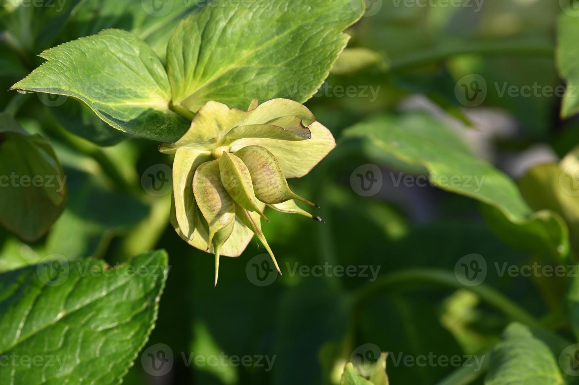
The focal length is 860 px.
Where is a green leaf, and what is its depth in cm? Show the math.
Location: (461, 173)
Opposite edges: (371, 117), (567, 241)
Apparent size = √((567 − 371)² + (241 − 117)²) = 232 px
Actual size ≈ 9.1 cm
Depth = focal length × actual size ÷ apparent size = 860 × 9.1 ÷ 232 = 33.7 cm
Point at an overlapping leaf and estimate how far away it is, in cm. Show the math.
Location: (111, 83)
Opposite edges: (43, 52), (187, 123)
Apparent size = √((187 − 43)² + (123 − 52)²) = 161 px
Actual size ≈ 4.8 cm
Depth = focal length × actual size ÷ apparent size = 860 × 4.8 ÷ 161 = 25.6 cm
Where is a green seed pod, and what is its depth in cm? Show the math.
Location: (241, 172)
Opposite edges: (180, 234), (303, 106)
Apparent size = √((303 − 180)² + (234 − 106)²) = 178 px
Actual size ≈ 5.1 cm
Depth = focal length × actual size ÷ apparent size = 860 × 5.1 ÷ 178 = 24.6 cm
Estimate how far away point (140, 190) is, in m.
0.401
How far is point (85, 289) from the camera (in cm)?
28.4
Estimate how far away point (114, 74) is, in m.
0.261
